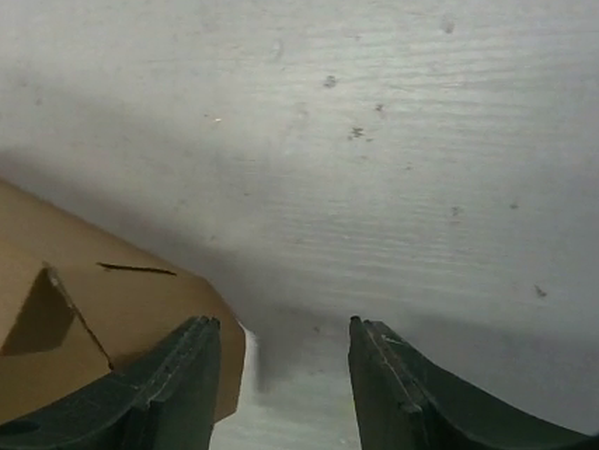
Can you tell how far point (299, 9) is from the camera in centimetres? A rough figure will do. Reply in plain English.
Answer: Its depth is about 17 centimeters.
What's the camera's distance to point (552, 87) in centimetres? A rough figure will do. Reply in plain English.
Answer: It's about 15 centimeters away.
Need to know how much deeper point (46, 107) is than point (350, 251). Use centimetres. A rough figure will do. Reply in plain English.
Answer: My estimate is 4 centimeters.
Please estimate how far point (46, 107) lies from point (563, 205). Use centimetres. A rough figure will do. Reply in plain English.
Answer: About 19 centimeters.
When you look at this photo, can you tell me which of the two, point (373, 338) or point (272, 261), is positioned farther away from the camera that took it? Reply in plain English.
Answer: Point (272, 261), it's more distant.
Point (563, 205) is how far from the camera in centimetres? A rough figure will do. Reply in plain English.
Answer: It's roughly 15 centimeters from the lens.
